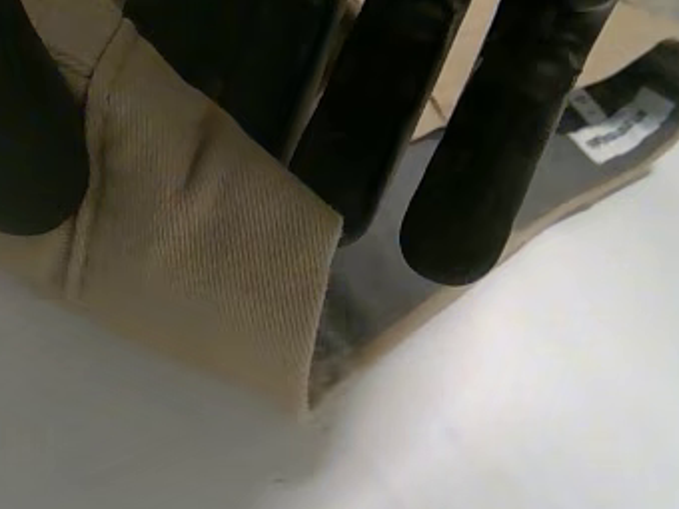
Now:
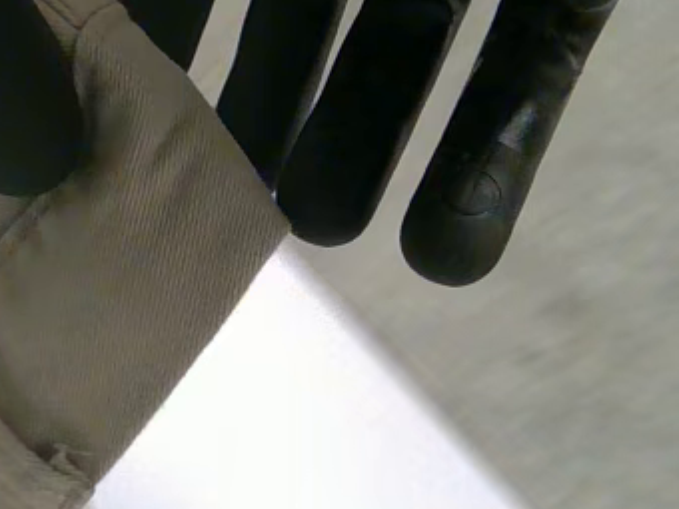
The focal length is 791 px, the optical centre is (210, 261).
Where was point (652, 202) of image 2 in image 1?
out of view
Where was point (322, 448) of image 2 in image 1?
out of view
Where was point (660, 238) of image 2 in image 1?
out of view
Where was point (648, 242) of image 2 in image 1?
out of view
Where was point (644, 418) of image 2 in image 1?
out of view
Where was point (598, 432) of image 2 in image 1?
out of view
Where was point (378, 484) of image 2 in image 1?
out of view
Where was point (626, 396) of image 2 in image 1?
out of view
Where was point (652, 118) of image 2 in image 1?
out of view
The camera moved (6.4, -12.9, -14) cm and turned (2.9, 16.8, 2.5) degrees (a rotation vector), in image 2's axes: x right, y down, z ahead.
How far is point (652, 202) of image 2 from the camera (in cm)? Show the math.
In image 1: out of view, so can't triangulate
Depth by eye ≈ 64.7 cm
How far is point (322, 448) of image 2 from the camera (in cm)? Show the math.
In image 1: out of view, so can't triangulate
Depth by eye ≈ 61.3 cm
